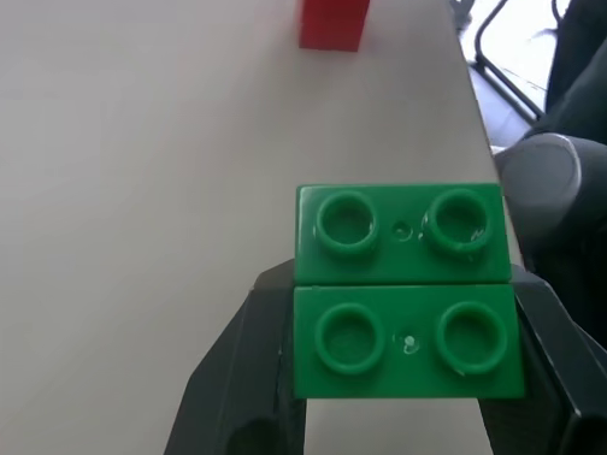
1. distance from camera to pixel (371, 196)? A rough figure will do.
8 cm.
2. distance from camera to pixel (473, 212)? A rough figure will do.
8 cm.
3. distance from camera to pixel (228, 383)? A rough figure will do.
6 cm.
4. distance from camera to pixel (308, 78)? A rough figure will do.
22 cm.
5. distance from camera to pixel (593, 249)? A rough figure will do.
35 cm.
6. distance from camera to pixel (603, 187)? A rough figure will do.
35 cm.
